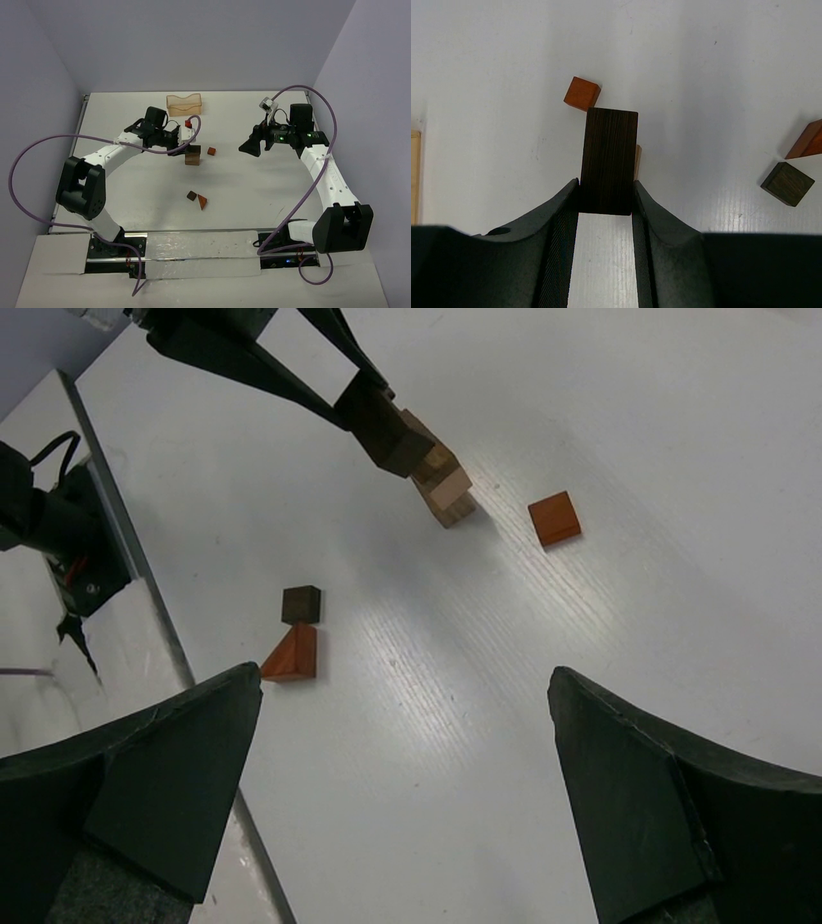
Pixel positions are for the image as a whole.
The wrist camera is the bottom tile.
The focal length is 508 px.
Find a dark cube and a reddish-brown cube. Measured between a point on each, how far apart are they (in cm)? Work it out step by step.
Dark cube: at (302, 605), depth ≈ 42.5 cm
Reddish-brown cube: at (555, 517), depth ≈ 36.0 cm
Gap in the image plane ≈ 20.5 cm
Depth gap = 42.5 − 36.0 = 6.5 cm
Total distance = √(gap in the image plane² + depth gap²) = √(20.5² + 6.5²) = 21.5 cm
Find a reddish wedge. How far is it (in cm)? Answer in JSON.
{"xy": [293, 656], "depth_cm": 39.9}
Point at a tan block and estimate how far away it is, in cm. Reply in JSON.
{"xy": [445, 490], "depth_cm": 35.7}
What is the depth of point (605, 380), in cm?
38.6
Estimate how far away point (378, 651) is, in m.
0.40
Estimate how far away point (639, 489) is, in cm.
35.7
